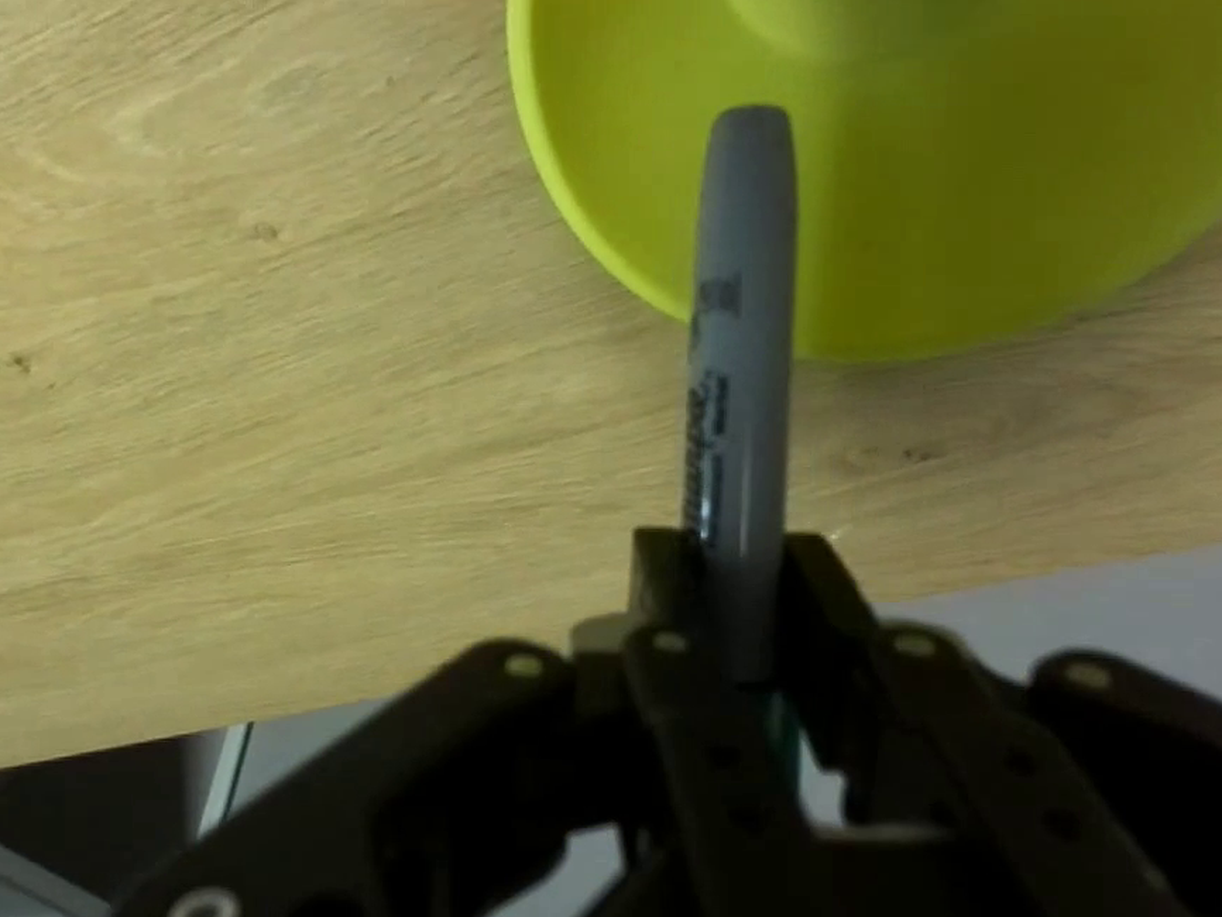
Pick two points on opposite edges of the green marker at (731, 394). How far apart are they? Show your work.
Real size ≈ 1.5 cm
Edge pixels: (688, 392), (787, 397)
Size in the image = √((787 - 688)² + (397 - 392)²) = 99 px
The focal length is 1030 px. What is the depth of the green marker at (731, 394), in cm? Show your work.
Distance from the camera = focal length · real size / size in the image = 1030 · 1.5 / 99 = 15.6 cm
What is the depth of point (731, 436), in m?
0.16
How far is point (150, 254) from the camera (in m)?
0.36
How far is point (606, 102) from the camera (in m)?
0.25
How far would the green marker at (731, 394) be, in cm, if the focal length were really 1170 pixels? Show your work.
Distance from the camera = focal length · real size / size in the image = 1170 · 1.5 / 99 = 17.7 cm
